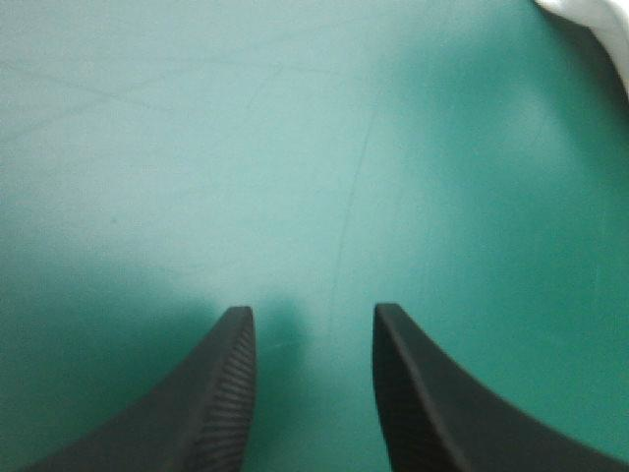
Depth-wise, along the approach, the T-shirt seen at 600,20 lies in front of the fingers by 11.1 cm.
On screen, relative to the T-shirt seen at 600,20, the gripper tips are lower.
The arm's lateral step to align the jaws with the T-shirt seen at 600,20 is 11.6 cm to the right.
